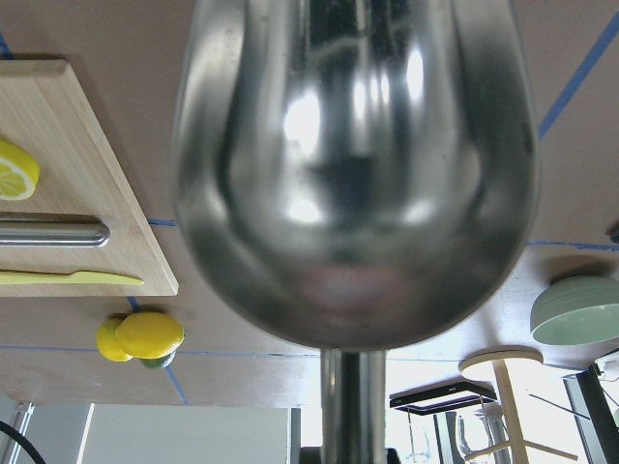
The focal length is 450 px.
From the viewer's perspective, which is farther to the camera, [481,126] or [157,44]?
[157,44]

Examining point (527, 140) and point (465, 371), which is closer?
point (527, 140)

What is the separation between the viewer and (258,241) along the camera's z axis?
3.63 inches

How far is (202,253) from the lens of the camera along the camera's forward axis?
10.1 cm

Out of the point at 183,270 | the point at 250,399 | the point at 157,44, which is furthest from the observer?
the point at 250,399

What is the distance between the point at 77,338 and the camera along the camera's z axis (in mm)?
733

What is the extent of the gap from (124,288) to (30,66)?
12.15 inches

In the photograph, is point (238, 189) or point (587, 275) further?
point (587, 275)

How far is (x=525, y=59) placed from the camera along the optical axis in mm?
303

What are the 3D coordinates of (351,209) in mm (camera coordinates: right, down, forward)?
(8, -4, 89)

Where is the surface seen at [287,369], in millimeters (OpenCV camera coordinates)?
(-45, 274, 880)

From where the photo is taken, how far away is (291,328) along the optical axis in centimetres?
10.0

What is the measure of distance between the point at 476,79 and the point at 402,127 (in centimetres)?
2.2

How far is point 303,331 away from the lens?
0.326 feet

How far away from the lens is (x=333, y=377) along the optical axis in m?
0.10

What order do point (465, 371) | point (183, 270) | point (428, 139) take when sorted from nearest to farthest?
1. point (428, 139)
2. point (183, 270)
3. point (465, 371)

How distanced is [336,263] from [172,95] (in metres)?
0.28

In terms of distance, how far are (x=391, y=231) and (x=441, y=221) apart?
0.01m

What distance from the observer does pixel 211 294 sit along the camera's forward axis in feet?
1.96

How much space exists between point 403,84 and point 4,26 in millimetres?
304

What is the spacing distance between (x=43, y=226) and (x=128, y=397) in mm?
783

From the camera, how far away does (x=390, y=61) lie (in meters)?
0.08

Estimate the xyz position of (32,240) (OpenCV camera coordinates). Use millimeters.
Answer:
(-258, 9, 414)
